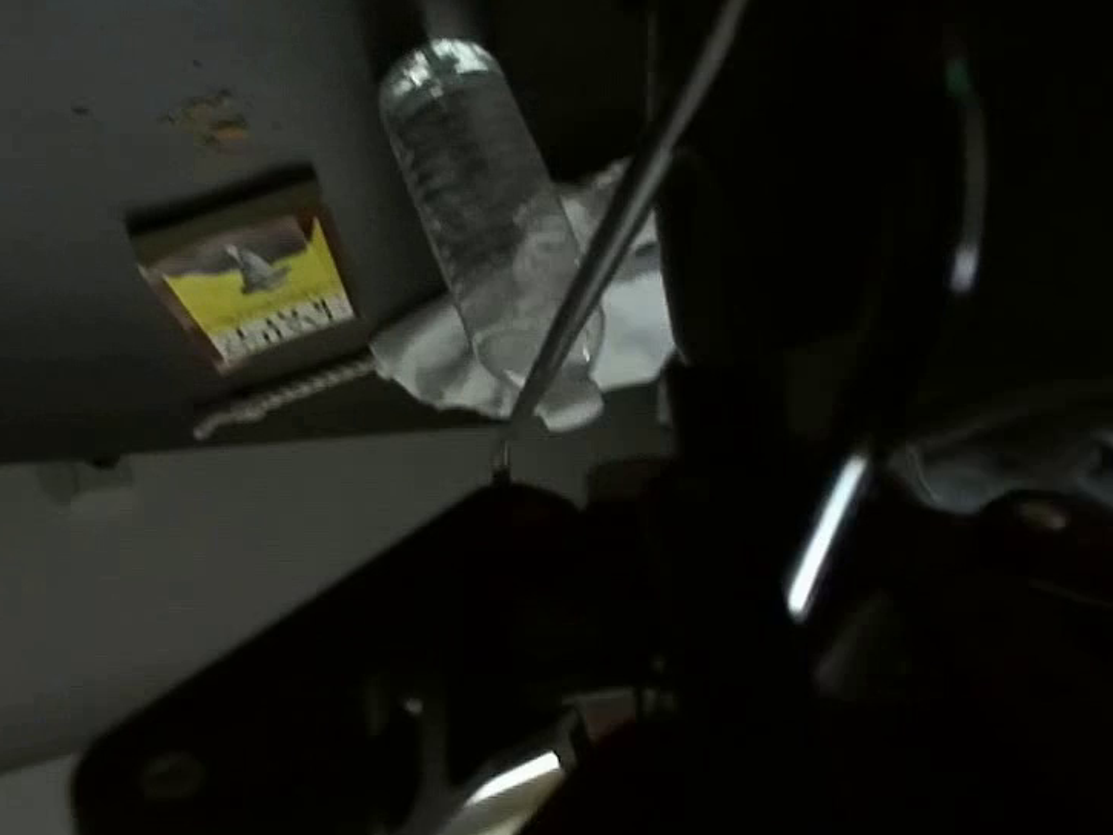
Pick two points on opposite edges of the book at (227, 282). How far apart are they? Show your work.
Actual size ≈ 10.1 cm
Edge pixels: (164, 303), (337, 246)
Apparent size = √((337 - 164)² + (303 - 246)²) = 182 px
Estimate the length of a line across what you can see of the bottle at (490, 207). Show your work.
Actual size ≈ 6.1 cm
Edge pixels: (427, 234), (551, 182)
Apparent size = √((551 - 427)² + (234 - 182)²) = 134 px
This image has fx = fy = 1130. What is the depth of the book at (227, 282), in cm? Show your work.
Distance from the camera = focal length × actual size / apparent size = 1130 × 10.1 / 182 = 62.7 cm
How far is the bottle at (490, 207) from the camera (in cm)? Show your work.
Distance from the camera = focal length × actual size / apparent size = 1130 × 6.1 / 134 = 51.4 cm
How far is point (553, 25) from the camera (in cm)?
54.9
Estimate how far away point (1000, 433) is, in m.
0.51
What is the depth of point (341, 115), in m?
0.56
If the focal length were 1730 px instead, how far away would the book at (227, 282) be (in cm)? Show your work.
Distance from the camera = focal length × actual size / apparent size = 1730 × 10.1 / 182 = 96.0 cm
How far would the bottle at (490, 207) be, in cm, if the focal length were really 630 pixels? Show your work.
Distance from the camera = focal length × actual size / apparent size = 630 × 6.1 / 134 = 28.7 cm
